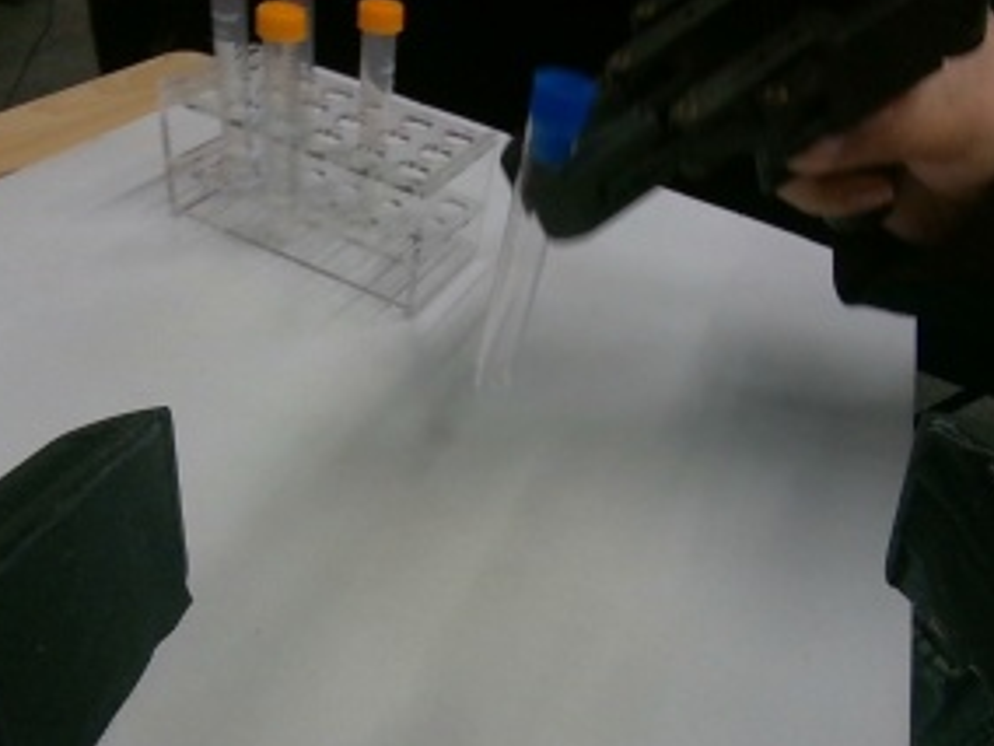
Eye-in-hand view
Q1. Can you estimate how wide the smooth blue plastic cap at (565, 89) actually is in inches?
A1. 0.6 in.

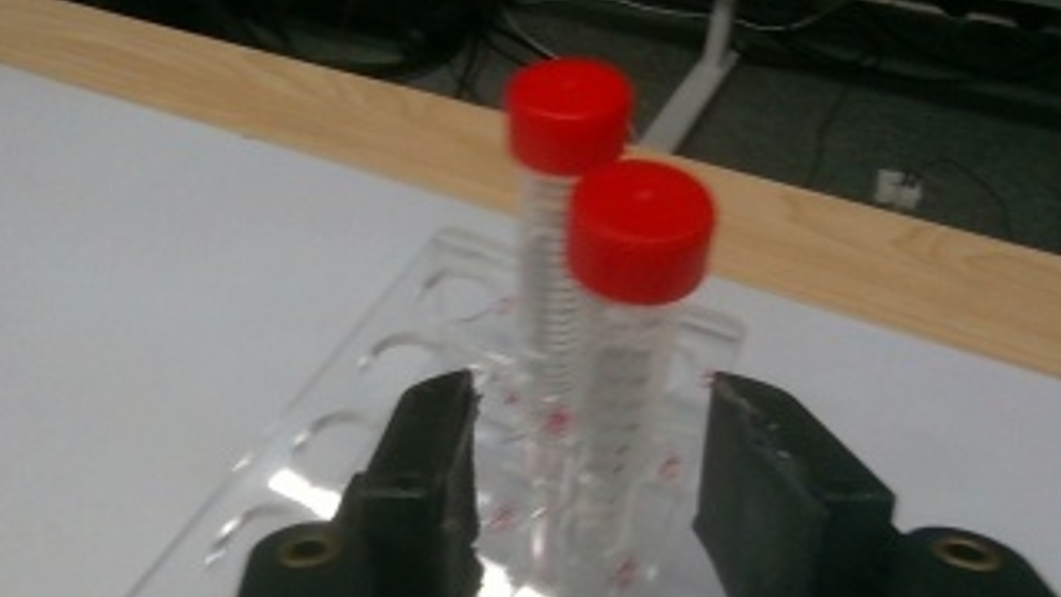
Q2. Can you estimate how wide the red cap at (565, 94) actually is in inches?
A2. 0.8 in.

